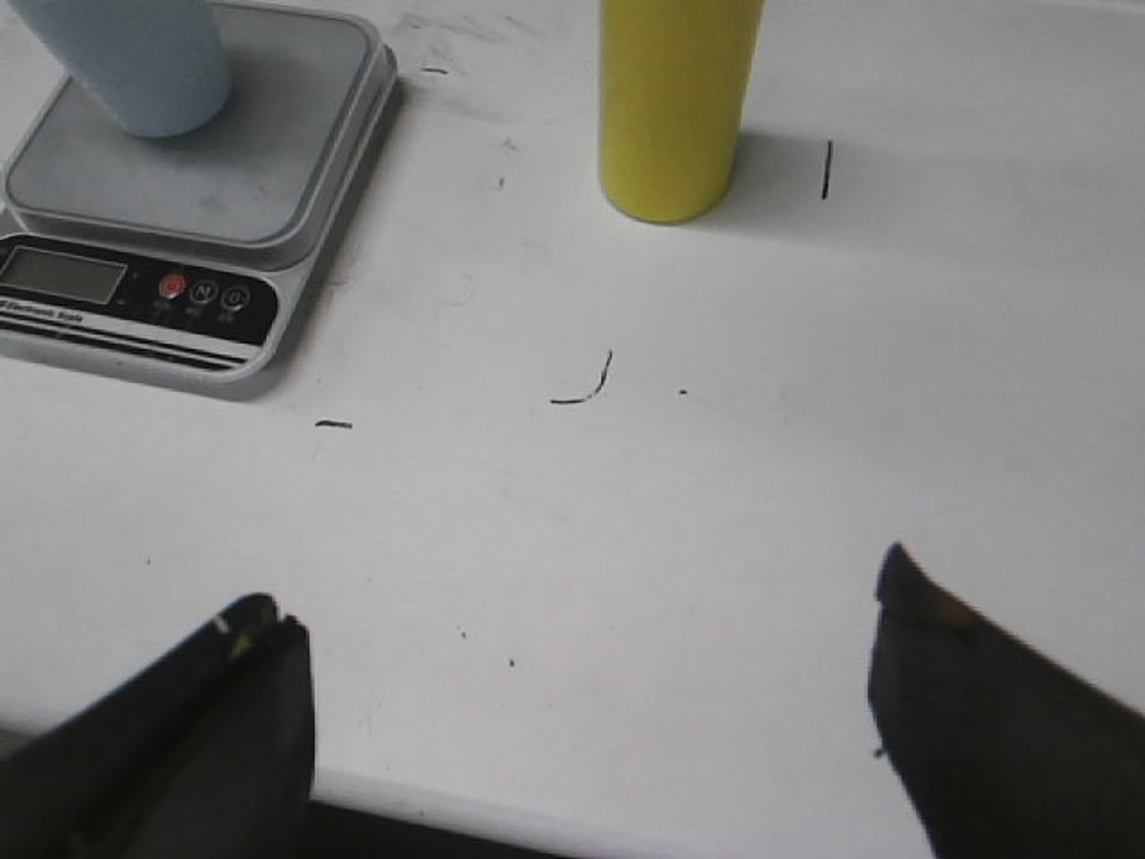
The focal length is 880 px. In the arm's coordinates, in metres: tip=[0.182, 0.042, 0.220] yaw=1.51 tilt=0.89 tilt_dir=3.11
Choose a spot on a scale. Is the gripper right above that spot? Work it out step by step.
Scale: at (161, 260)
Where the gripper would land: (617, 817)
Offset right in the picture ≈ -0.189 m
Offset up in the picture ≈ 0.222 m
Picture right, in the arm's axes = (cos(yaw), sin(yaw)) = (cos(1.51), sin(1.51)) = (0.061, 0.998)
Picture up, in the arm's axes = (-sin(yaw), cos(yaw)) = (-0.998, 0.061)
Move = offset right × picture right + offset up × picture up = -0.189 × (0.061, 0.998) + 0.222 × (-0.998, 0.061) = (-0.233, -0.175) m
Target = tip + move = (0.182, 0.042) + (-0.233, -0.175) = (-0.051, -0.133) m
Length of the move = √((-0.233)² + (-0.175)²) = 0.291 m
Lined up (within 0.02 m)? 0.291 ≥ 0.02, so no
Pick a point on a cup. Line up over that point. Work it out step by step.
Cup: at (673, 54)
Where the gripper would land: (617, 817)
Offset right in the picture ≈ 0.033 m
Offset up in the picture ≈ 0.249 m
Picture right, in the arm's axes = (cos(yaw), sin(yaw)) = (cos(1.51), sin(1.51)) = (0.061, 0.998)
Picture up, in the arm's axes = (-sin(yaw), cos(yaw)) = (-0.998, 0.061)
Move = offset right × picture right + offset up × picture up = 0.033 × (0.061, 0.998) + 0.249 × (-0.998, 0.061) = (-0.246, 0.048) m
Target = tip + move = (0.182, 0.042) + (-0.246, 0.048) = (-0.064, 0.090) m
Length of the move = √((-0.246)² + 0.048²) = 0.251 m
Lined up to begin with (within 0.02 m)? 0.251 ≥ 0.02, so no
